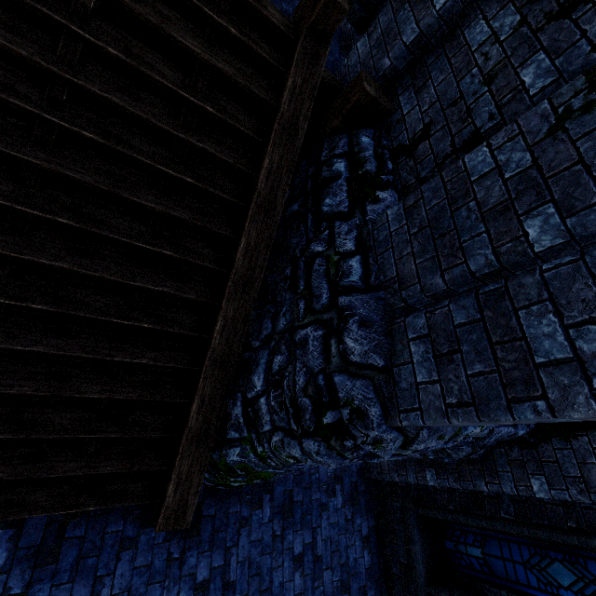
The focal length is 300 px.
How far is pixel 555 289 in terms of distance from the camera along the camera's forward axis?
165 centimetres

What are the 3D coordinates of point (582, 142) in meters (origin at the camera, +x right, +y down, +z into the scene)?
(1.63, -0.89, 1.71)

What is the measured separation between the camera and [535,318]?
1.69 m

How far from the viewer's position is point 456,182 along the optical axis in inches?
90.9

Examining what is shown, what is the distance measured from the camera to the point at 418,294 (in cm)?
237

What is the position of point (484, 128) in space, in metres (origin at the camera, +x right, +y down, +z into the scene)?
(1.59, -1.45, 2.54)

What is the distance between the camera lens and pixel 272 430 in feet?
9.91

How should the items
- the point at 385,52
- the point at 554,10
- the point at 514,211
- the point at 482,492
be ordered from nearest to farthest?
the point at 514,211, the point at 554,10, the point at 385,52, the point at 482,492

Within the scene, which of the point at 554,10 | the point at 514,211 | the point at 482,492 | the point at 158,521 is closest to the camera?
the point at 514,211

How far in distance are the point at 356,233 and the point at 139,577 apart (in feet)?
15.0

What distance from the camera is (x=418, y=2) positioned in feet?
10.5

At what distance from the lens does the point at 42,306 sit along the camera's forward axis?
258 cm

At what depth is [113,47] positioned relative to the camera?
8.52ft

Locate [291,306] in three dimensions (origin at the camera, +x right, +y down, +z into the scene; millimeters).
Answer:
(-64, 94, 3174)

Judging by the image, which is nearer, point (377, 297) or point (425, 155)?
point (377, 297)

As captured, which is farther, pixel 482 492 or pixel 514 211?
pixel 482 492

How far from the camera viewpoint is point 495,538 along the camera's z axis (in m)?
4.47

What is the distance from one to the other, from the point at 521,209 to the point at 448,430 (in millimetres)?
1905

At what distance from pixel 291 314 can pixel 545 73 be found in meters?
2.84

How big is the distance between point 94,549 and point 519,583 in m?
5.52

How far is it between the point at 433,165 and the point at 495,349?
1.93 m

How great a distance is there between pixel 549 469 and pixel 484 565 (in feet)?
6.87

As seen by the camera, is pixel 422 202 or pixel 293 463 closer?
pixel 422 202
